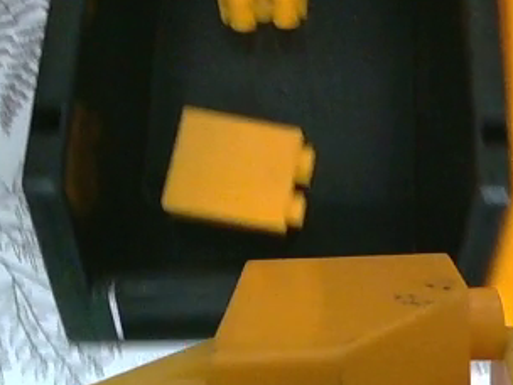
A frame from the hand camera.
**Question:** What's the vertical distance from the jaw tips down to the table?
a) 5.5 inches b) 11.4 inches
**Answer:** a

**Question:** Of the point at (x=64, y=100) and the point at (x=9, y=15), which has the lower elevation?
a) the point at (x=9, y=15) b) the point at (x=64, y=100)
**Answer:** a

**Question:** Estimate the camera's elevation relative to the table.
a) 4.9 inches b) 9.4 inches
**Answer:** b

